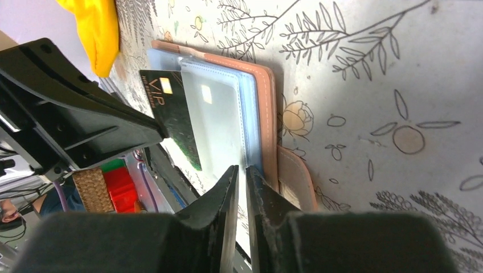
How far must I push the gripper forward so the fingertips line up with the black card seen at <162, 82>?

5.9 centimeters

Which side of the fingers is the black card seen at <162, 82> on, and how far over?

5.7 centimeters to the left

